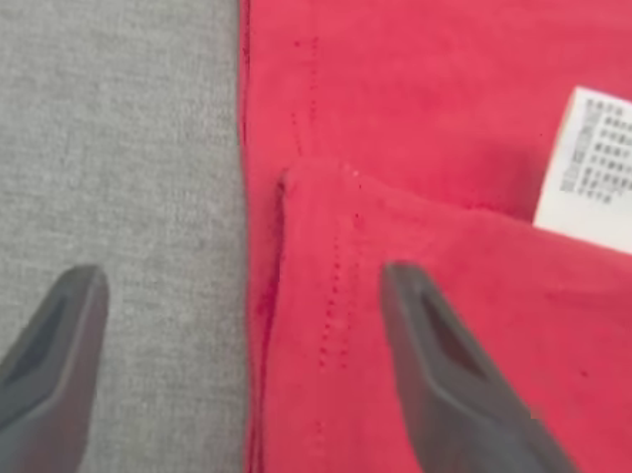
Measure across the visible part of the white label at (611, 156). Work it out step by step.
Real size ≈ 3.2 cm
Edge pixels: (584, 239), (630, 101)
Size in pixels = sqrt((630 - 584)^2 + (239 - 101)^2) = 145 px
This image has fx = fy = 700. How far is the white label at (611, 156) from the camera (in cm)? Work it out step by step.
Distance = focal length * real size / size in pixels = 700 * 3.2 / 145 = 15.4 cm
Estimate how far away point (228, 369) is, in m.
0.15
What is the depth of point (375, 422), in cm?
14.1
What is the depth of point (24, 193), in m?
0.15
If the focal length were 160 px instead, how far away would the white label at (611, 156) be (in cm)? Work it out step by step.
Distance = focal length * real size / size in pixels = 160 * 3.2 / 145 = 3.5 cm
